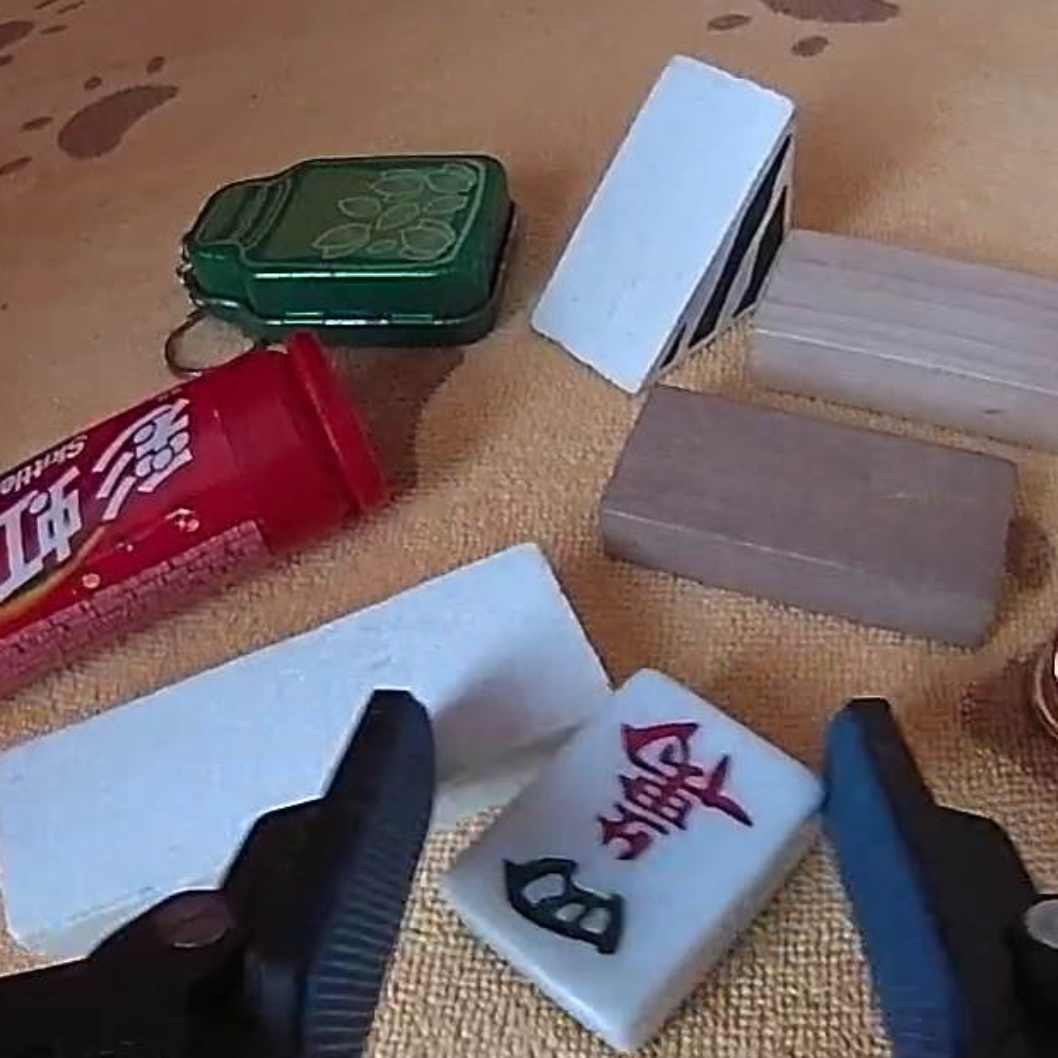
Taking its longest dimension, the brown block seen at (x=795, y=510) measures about 6 cm.
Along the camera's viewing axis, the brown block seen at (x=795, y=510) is 15 cm out.
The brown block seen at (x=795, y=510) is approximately 3 cm in width.
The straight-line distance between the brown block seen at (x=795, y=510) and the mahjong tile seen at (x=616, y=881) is 6 cm.
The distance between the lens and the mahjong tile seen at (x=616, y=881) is 11 cm.
